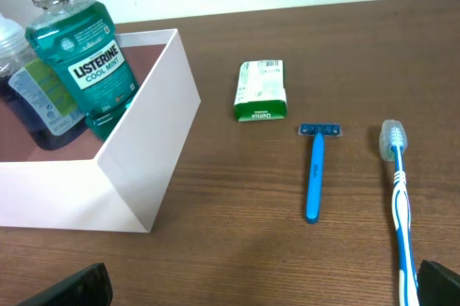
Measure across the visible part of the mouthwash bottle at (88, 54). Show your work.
Physical size: about 6.4 cm
Edge pixels: (60, 75), (114, 37)
Apparent size = sqrt((114 - 60)^2 + (75 - 37)^2) = 66 px
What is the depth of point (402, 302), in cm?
19.5
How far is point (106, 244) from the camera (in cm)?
26.3
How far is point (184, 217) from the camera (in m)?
0.271
